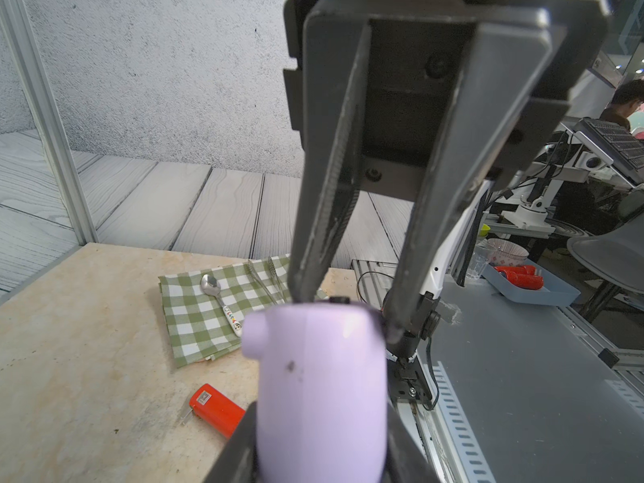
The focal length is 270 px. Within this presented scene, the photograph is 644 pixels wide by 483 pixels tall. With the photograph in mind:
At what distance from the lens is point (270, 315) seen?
2.86 inches

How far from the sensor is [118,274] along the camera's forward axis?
22.29 inches

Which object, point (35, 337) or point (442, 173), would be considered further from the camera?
point (35, 337)

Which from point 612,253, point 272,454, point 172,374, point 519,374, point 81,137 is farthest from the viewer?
point 612,253

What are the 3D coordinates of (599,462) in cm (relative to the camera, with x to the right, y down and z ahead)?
(41.0, 30.6, 39.6)

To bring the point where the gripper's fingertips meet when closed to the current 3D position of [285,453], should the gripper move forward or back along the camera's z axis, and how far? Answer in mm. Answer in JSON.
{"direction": "back", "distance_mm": 29}

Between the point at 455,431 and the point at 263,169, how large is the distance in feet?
2.022

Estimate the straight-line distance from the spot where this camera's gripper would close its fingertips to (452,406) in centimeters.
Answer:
44.9

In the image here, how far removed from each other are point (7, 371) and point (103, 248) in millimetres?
320

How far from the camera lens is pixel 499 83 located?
2.77 inches

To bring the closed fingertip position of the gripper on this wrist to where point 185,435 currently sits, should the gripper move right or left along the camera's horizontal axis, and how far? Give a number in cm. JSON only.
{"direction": "left", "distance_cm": 17.6}

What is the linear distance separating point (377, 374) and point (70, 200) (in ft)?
2.687

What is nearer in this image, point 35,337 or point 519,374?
point 35,337

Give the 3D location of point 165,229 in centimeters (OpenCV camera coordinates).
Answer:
(-42.0, -2.7, 70.6)

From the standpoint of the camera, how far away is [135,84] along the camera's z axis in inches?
22.70

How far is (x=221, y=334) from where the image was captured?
0.462 meters

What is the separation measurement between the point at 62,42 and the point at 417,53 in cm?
77.7

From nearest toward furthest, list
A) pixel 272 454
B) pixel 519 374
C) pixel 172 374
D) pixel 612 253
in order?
pixel 272 454 → pixel 172 374 → pixel 519 374 → pixel 612 253

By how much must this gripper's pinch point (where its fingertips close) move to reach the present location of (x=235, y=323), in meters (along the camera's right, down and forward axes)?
(-0.156, 0.086, 0.389)

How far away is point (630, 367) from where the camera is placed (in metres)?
0.568

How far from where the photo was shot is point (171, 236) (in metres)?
0.714

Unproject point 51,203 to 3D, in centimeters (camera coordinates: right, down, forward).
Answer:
(-60.1, -7.8, 57.8)

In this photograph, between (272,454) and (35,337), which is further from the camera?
(35,337)

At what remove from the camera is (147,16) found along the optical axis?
52.7 cm

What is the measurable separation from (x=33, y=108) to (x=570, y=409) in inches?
45.34

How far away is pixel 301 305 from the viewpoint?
7.0cm

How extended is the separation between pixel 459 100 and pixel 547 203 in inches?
55.05
